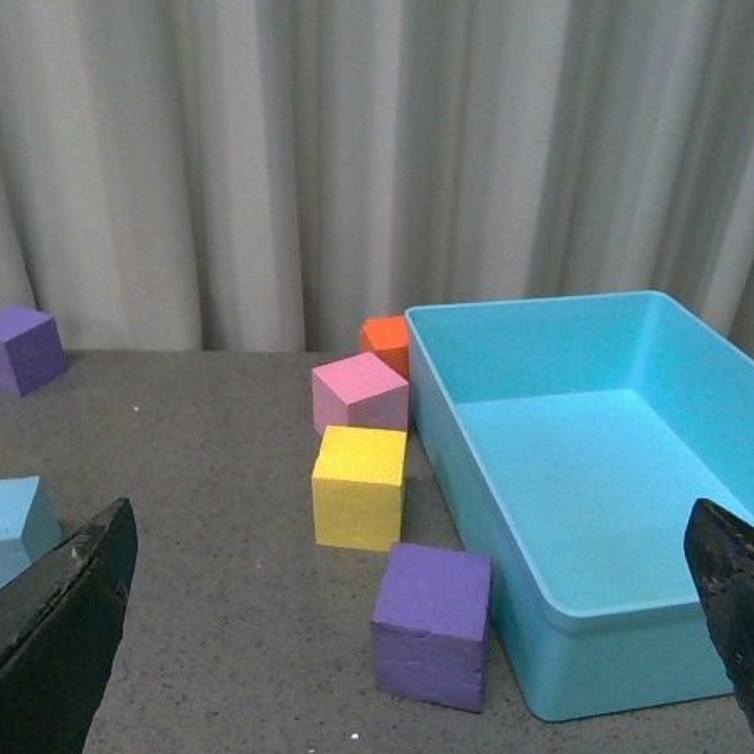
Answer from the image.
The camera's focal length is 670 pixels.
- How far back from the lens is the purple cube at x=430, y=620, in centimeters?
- 34.5 centimeters.
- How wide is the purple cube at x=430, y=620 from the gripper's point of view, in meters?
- 0.060 meters.
